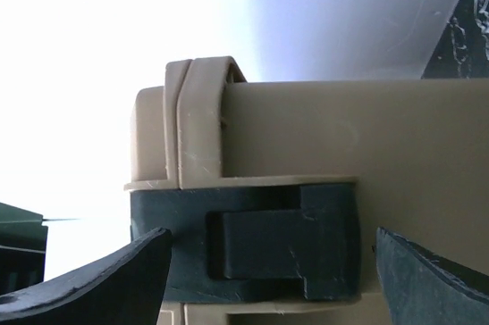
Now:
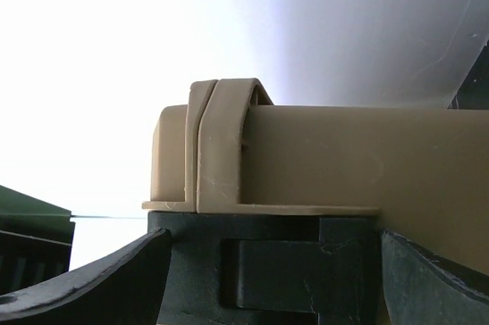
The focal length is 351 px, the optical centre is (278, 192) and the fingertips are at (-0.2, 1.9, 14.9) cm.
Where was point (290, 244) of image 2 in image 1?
[274, 213]
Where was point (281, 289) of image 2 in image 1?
[267, 257]
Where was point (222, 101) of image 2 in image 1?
[198, 79]
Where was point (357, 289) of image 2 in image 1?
[339, 251]
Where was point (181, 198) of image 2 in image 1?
[164, 176]
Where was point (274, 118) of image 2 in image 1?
[249, 94]
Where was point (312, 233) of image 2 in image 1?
[294, 201]
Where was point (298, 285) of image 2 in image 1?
[283, 252]
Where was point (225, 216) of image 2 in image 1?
[209, 190]
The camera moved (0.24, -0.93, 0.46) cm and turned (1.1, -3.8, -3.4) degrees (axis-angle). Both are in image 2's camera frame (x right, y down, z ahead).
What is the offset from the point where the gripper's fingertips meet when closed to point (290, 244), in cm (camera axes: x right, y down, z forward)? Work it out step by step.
Match in image 1: (274, 213)
Lens distortion: small
With the camera's turn undone = (274, 213) rotated by (-1.1, 3.8, 3.4) degrees = (296, 220)
Shift in y = 220 − 244 = -24 px
Pixels from centre = 220 − 192 = 28 px
Depth = (focal length × move down − pixels from centre × move ahead) ÷ shift = (351 × (-0.93) − 28 × 0.46) ÷ (-24) = (-326.43 − 12.88) ÷ (-24) = -339.31 ÷ (-24) = 14.1 cm
Right of the camera = (x − centre x) × depth ÷ focal length = (290 − 278) × 14.1 ÷ 351 = 0.5 cm
Down from the camera = (y − centre y) × depth ÷ focal length = (244 − 192) × 14.1 ÷ 351 = 2.1 cm
From the fingertips = (right, down, depth) − fingertips = (0.5, 2.1, 14.1) − (-0.2, 1.9, 14.9) = (0.7, 0.2, -0.8) cm
Would the fingertips close on that exact spot? yes
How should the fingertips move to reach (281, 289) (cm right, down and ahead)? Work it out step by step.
Match in image 1: (267, 257)
Lens distortion: small
With the camera's turn undone = (267, 257) rotated by (-1.1, 3.8, 3.4) degrees = (286, 264)
Shift in y = 264 − 289 = -25 px
Pixels from centre = 264 − 192 = 72 px
Depth = (focal length × move down − pixels from centre × move ahead) ÷ shift = (351 × (-0.93) − 72 × 0.46) ÷ (-25) = (-326.43 − 33.12) ÷ (-25) = -359.55 ÷ (-25) = 14.4 cm
Right of the camera = (x − centre x) × depth ÷ focal length = (281 − 278) × 14.4 ÷ 351 = 0.1 cm
Down from the camera = (y − centre y) × depth ÷ focal length = (289 − 192) × 14.4 ÷ 351 = 4.0 cm
From the fingertips = (right, down, depth) − fingertips = (0.1, 4.0, 14.4) − (-0.2, 1.9, 14.9) = (0.3, 2.1, -0.5) cm
Would the fingertips close on that exact spot? yes
